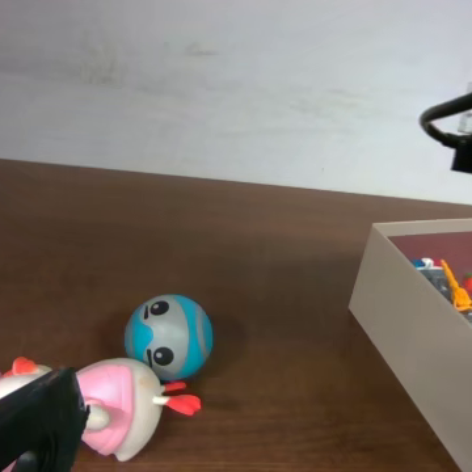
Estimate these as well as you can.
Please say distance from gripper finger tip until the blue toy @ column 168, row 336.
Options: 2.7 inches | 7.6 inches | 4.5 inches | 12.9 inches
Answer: 7.6 inches
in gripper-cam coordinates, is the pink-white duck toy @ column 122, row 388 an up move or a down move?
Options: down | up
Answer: down
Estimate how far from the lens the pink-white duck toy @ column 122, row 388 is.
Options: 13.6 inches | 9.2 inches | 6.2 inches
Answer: 9.2 inches
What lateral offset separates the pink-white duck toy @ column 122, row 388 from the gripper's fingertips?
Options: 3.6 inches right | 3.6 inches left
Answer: 3.6 inches left
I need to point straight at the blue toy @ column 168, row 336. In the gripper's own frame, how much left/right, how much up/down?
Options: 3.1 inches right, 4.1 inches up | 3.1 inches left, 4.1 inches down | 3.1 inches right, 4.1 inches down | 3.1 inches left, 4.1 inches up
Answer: 3.1 inches left, 4.1 inches down
